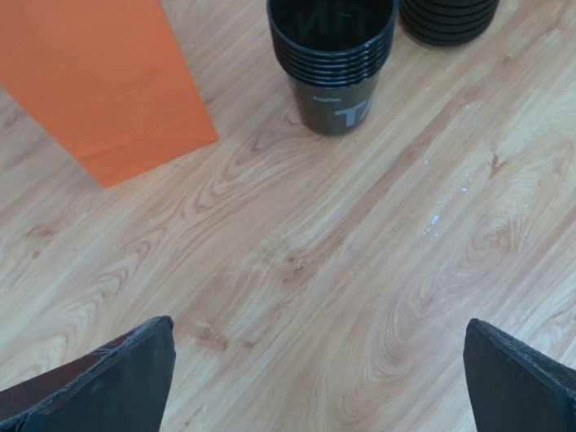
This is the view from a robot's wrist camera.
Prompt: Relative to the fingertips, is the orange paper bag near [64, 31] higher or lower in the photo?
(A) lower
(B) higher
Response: (B)

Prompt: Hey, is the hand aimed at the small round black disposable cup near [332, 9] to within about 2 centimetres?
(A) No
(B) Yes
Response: (A)

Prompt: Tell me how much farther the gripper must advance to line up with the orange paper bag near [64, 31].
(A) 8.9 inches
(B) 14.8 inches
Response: (A)

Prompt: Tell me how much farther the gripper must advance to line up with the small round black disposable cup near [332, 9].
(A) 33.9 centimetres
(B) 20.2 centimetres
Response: (A)

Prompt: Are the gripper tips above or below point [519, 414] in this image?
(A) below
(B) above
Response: (B)

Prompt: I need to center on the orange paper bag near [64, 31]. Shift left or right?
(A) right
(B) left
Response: (B)

